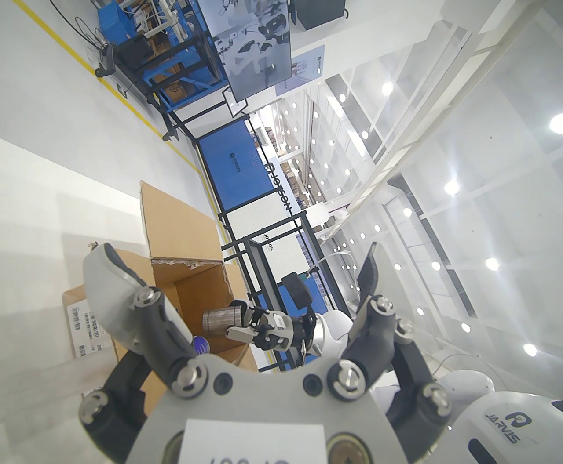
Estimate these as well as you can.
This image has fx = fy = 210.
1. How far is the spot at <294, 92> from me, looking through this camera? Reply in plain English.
Around 12 feet.
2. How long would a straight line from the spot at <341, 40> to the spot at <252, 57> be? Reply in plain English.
It comes to 6 feet.
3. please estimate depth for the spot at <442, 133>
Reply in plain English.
14 feet.
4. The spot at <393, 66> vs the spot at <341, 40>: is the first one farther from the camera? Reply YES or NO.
YES
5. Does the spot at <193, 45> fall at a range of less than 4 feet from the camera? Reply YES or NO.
NO
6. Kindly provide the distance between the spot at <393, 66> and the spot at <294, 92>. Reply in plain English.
That's roughly 7 feet.
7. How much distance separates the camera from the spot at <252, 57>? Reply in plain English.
I'd estimate 7 feet.
